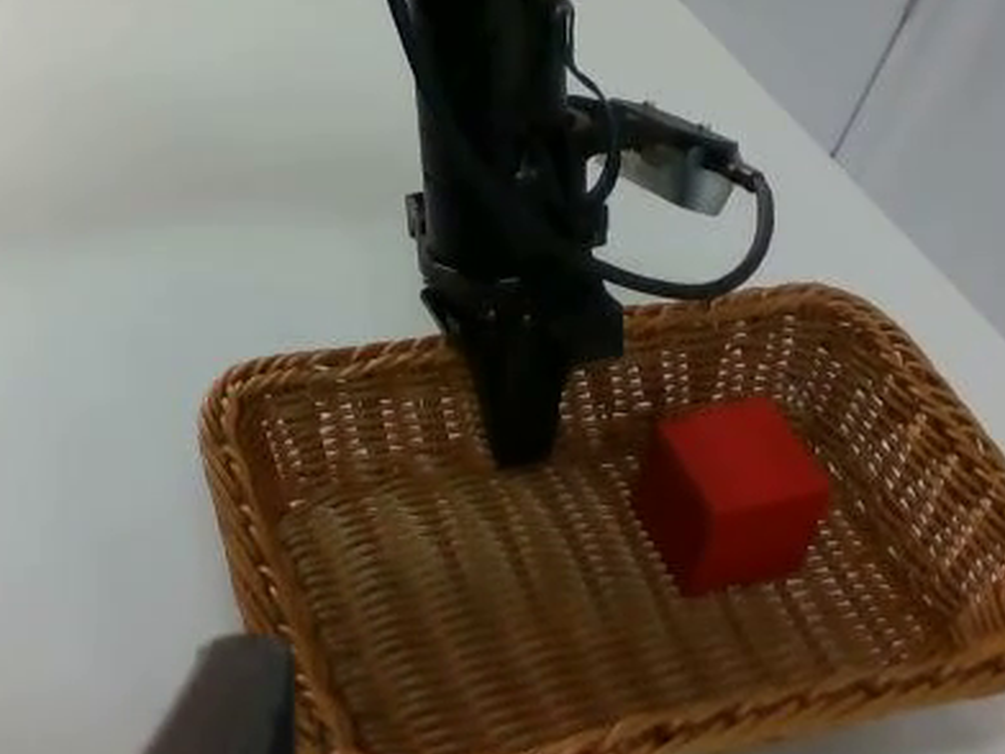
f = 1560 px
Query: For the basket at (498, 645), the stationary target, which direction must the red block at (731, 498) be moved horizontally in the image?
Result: left
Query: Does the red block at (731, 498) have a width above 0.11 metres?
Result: no
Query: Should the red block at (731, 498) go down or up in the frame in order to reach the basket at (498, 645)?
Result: down
